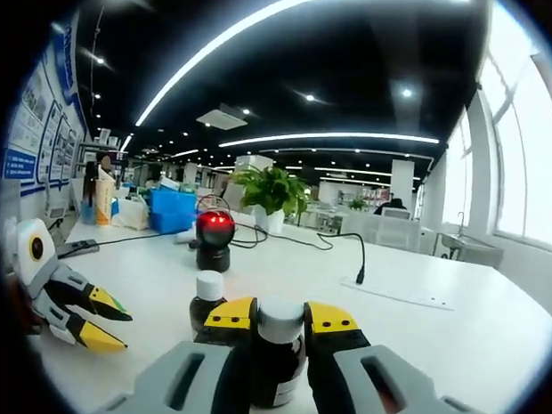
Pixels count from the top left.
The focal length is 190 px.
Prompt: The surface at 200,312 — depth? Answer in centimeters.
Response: 15.5 cm.

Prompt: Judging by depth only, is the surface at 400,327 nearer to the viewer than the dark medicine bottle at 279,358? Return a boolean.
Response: False

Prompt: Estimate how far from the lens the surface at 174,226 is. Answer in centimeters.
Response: 58.9 cm.

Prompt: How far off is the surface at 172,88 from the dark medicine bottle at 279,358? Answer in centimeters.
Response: 413.3 cm.

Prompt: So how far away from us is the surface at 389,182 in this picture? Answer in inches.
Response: 186.1 in.

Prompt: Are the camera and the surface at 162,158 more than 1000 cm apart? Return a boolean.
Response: False

